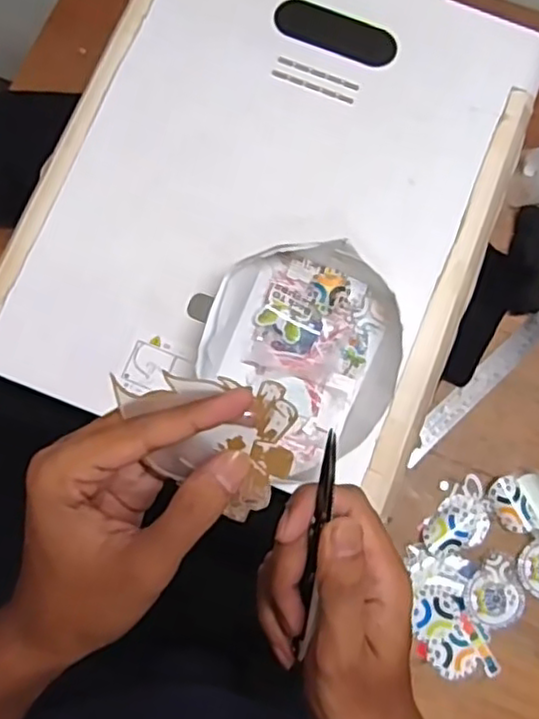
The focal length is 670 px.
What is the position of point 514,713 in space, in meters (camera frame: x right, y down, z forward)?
(0.252, 0.365, 0.695)

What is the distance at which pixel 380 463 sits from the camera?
57.2 cm

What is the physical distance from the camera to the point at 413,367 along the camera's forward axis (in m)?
0.585

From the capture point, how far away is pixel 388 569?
31.8cm

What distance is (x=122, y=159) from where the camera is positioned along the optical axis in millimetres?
607

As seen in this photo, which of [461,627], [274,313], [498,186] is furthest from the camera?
[461,627]

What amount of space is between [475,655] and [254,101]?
0.601 metres

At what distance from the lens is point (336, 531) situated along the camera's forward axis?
0.300 meters

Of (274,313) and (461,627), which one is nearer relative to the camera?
(274,313)

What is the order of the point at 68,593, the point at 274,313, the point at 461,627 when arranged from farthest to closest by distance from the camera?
the point at 461,627
the point at 274,313
the point at 68,593

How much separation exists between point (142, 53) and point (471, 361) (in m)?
0.475

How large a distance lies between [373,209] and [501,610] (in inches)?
17.30

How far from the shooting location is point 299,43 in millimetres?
645

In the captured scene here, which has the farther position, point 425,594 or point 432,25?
point 425,594

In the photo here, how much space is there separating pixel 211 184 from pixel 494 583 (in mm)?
503

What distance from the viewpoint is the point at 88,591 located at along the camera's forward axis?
0.933 feet

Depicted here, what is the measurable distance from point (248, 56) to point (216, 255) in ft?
0.674

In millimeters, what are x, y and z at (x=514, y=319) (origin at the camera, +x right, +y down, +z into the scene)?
(281, -46, 766)

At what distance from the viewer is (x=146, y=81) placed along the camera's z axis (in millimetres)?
623

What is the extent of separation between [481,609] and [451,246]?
0.383 m

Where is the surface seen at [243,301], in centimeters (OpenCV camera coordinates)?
(-2.2, -5.0, 57.1)

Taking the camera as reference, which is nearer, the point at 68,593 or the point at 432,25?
the point at 68,593

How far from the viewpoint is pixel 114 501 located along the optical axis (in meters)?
0.324
